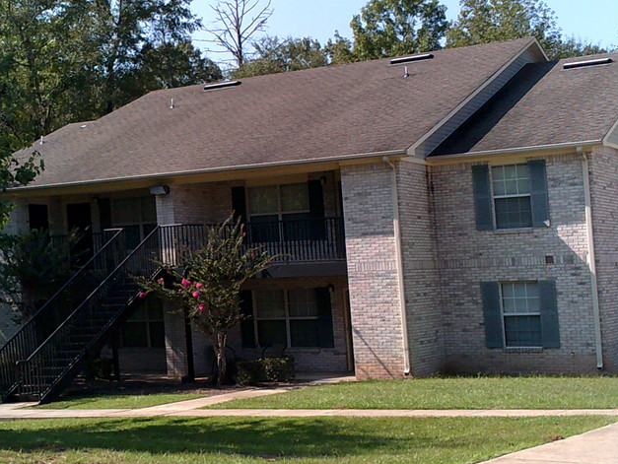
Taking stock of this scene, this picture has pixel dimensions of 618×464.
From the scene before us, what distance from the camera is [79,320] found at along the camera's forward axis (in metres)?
22.4

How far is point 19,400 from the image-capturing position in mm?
21213

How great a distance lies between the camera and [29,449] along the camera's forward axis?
1222 cm

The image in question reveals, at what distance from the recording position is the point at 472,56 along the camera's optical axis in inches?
1079

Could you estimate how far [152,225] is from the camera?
26.8 metres

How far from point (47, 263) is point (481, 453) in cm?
1521

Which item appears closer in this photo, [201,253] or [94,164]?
[201,253]

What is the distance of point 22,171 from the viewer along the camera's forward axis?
16.3 metres

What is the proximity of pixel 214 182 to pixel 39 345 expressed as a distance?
5.98 meters

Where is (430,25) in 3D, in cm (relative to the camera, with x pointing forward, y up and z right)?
(5221, 1027, 597)

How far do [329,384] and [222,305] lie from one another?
111 inches

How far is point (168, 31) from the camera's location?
45.3m

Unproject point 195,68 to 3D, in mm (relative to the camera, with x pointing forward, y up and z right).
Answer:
(47011, 7475, -5190)

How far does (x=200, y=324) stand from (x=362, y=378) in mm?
3682

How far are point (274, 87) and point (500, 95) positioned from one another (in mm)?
6665

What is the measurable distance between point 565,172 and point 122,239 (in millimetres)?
10367

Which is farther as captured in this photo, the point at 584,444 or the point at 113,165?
the point at 113,165

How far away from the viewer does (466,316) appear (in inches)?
903

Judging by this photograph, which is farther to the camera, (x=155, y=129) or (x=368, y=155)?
(x=155, y=129)

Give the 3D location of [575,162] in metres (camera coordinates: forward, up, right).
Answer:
(21.88, 1.44, 5.48)

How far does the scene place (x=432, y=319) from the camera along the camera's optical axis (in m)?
22.7

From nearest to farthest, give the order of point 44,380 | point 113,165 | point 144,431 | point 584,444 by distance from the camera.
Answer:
1. point 584,444
2. point 144,431
3. point 44,380
4. point 113,165

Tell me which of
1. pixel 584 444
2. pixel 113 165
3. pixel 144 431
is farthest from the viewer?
pixel 113 165
